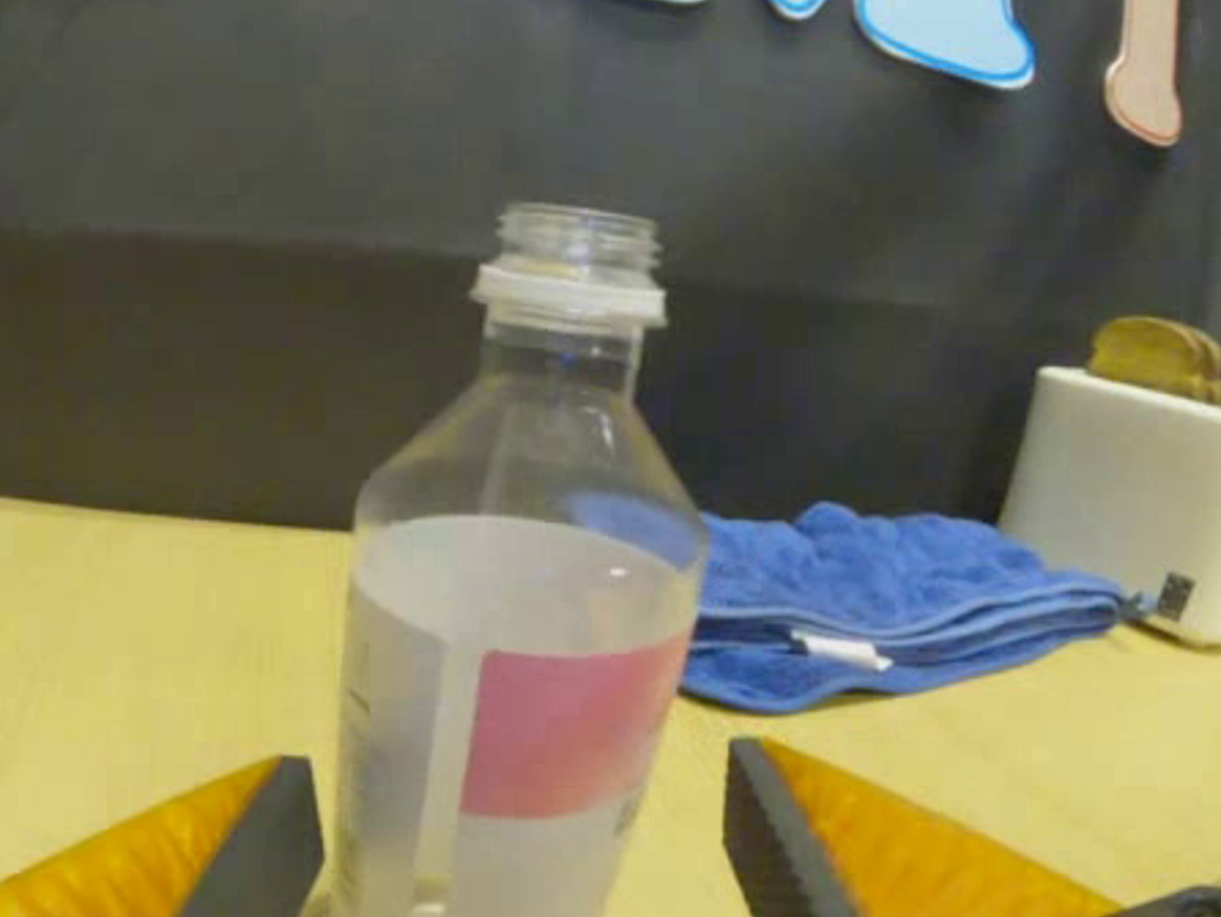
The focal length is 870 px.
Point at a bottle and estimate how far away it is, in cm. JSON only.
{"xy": [532, 537], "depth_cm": 12.0}
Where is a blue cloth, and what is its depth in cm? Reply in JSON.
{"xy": [932, 606], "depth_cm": 41.4}
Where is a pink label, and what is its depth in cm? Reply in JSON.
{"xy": [568, 707], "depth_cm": 11.9}
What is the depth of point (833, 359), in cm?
54.2
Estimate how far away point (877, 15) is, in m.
0.500
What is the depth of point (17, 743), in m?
0.244
